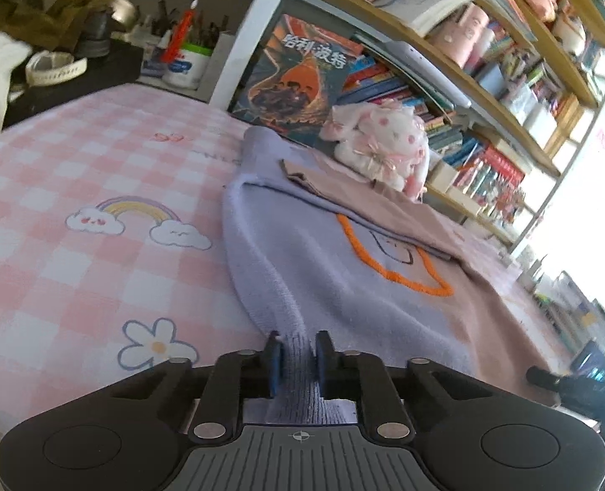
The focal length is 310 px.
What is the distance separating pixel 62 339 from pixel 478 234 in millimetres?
926

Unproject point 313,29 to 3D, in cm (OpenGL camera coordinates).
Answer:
(2.1, 41.5, -49.6)

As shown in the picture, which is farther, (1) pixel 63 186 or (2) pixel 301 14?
(2) pixel 301 14

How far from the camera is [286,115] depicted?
54.3 cm

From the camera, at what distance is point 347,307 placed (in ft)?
0.692

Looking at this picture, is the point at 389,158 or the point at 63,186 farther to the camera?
the point at 389,158

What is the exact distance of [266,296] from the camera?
175mm

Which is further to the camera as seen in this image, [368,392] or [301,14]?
[301,14]

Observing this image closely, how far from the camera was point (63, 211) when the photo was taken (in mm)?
168

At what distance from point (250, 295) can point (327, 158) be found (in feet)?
1.511

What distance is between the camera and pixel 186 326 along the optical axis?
153mm

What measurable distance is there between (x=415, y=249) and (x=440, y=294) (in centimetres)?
9.4

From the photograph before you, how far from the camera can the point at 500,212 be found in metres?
0.820

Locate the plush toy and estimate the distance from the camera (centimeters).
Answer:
(380, 142), 57.2 centimeters

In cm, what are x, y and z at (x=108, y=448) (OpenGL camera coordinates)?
(-4.0, -4.1, -4.4)

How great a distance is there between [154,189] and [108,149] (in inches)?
3.37

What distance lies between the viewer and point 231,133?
0.459m

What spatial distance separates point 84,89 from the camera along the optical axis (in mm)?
331
